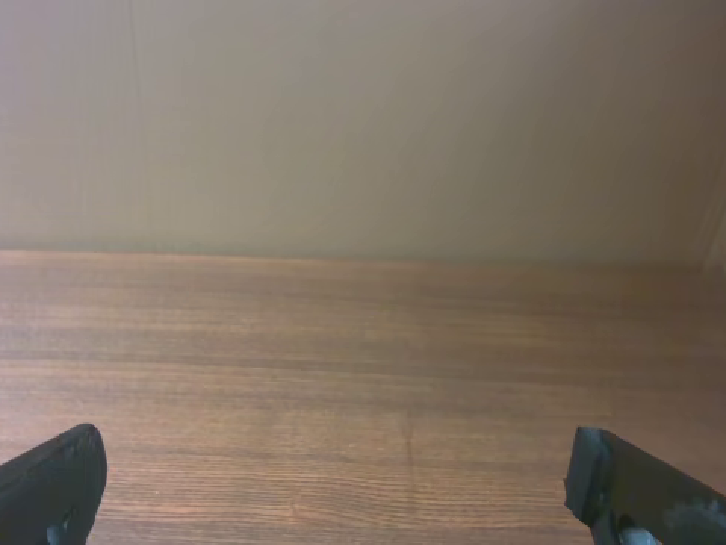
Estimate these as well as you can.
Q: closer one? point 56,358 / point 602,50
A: point 56,358
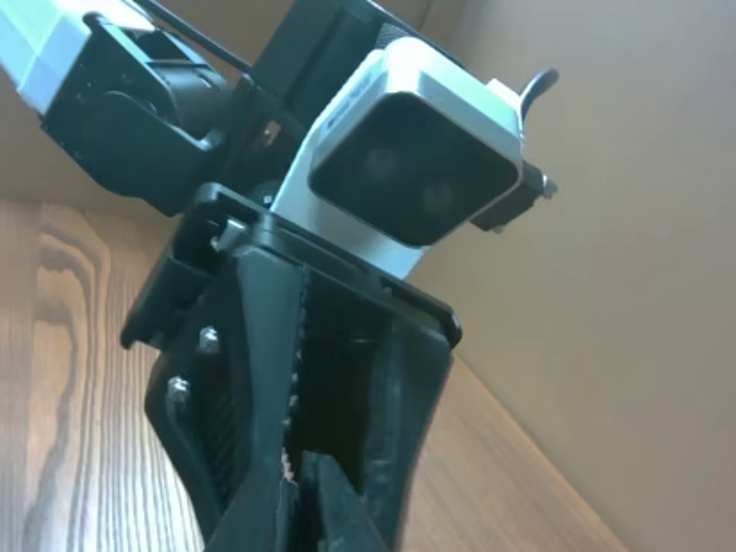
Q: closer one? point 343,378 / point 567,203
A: point 343,378
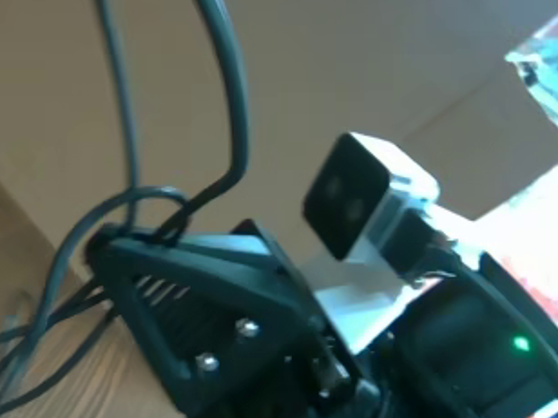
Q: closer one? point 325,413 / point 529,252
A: point 325,413
